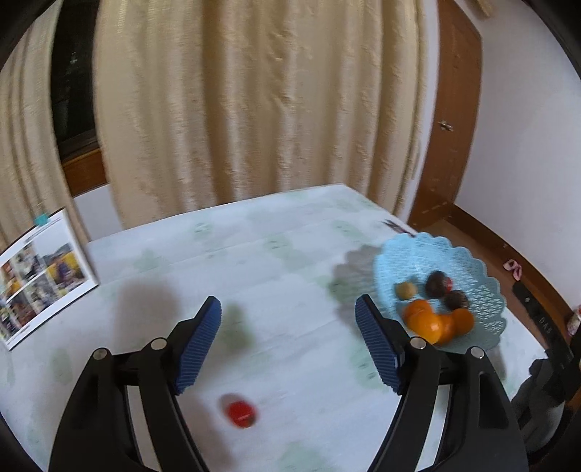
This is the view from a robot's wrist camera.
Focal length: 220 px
Question: How much further away from here is the point at x=101, y=212 than the point at x=178, y=318? [inches]
Answer: 11.0 in

Question: Tell me if the point at x=357, y=340 is nearer to the camera than 20 in. Answer yes or no.
Answer: Yes

Question: When you look at this photo, can you tell me which of the two, the point at x=309, y=101 or the point at x=452, y=288, is positioned farther away from the camera that took it?
Answer: The point at x=309, y=101

Question: Depth comparison between the point at x=288, y=150 and the point at x=141, y=310: which is farther?
Answer: The point at x=288, y=150

